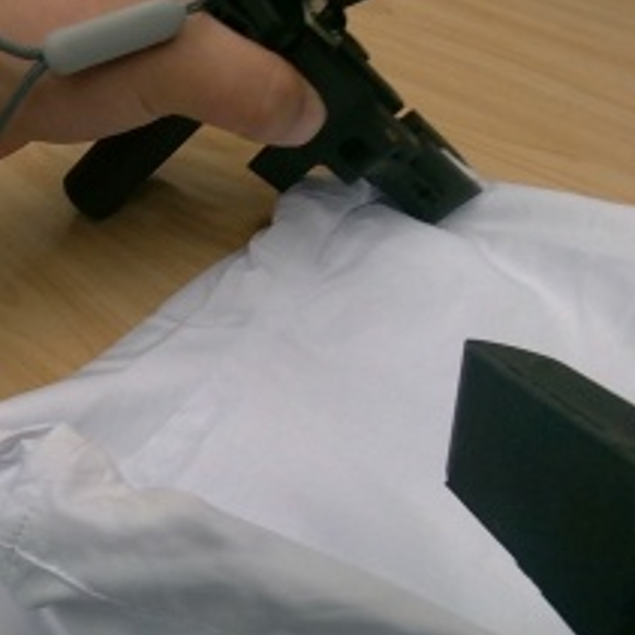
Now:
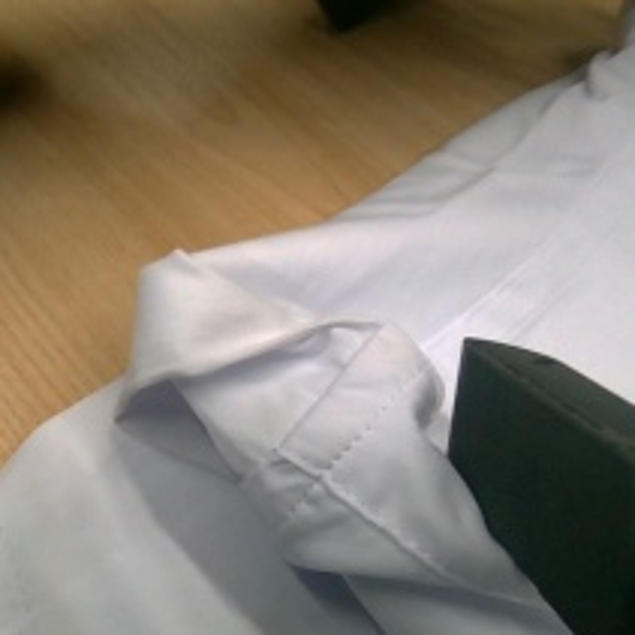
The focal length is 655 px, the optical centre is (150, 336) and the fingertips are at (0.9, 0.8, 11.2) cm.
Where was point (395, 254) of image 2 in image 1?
[101, 399]
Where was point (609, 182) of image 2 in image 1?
[258, 327]
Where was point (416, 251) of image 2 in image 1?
[116, 395]
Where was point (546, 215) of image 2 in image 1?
[211, 357]
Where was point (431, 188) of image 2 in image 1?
[138, 344]
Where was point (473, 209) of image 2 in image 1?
[161, 359]
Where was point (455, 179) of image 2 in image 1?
[157, 335]
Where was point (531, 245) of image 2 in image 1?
[199, 380]
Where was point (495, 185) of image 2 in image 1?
[179, 338]
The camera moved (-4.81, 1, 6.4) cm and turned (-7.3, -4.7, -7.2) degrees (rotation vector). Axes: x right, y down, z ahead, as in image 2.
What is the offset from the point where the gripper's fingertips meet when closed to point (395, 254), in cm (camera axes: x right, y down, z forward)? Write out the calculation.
In image 1: (101, 399)
Lens distortion: small
With the camera's turn undone = (101, 399) rotated by (7.3, 4.7, 7.2) degrees = (153, 312)
Disparity in x = 153 − 395 = -242 px
Pixels from centre = 153 − 150 = 3 px
Depth = (focal length × move right − pixels from centre × move ahead) / disparity = (655 × (-4.81) − 3 × 6.4) / (-242) = (-3150.55 − 19.2) / (-242) = -3169.75 / (-242) = 13.1 cm
Right of the camera = (x − centre x) × depth / focal length = (395 − 150) × 13.1 / 655 = 4.9 cm
Down from the camera = (y − centre y) × depth / focal length = (254 − 336) × 13.1 / 655 = -1.6 cm
From the fingertips = (right, down, depth) − fingertips = (4.9, -1.6, 13.1) − (0.9, 0.8, 11.2) = (4.0, -2.4, 1.9) cm
If I closed now, would that point be between the fingertips? no
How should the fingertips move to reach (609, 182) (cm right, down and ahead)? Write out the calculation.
In image 1: (258, 327)
Lens distortion: small
With the camera's turn undone = (258, 327) rotated by (7.3, 4.7, 7.2) degrees = (321, 260)
Disparity in x = 321 − 609 = -288 px
Pixels from centre = 321 − 150 = 171 px
Depth = (focal length × move right − pixels from centre × move ahead) / disparity = (655 × (-4.81) − 171 × 6.4) / (-288) = (-3150.55 − 1094.4) / (-288) = -4244.95 / (-288) = 14.7 cm
Right of the camera = (x − centre x) × depth / focal length = (609 − 150) × 14.7 / 655 = 10.3 cm
Down from the camera = (y − centre y) × depth / focal length = (182 − 336) × 14.7 / 655 = -3.5 cm
From the fingertips = (right, down, depth) − fingertips = (10.3, -3.5, 14.7) − (0.9, 0.8, 11.2) = (9.4, -4.3, 3.5) cm
If I closed now, would that point be between the fingertips? no
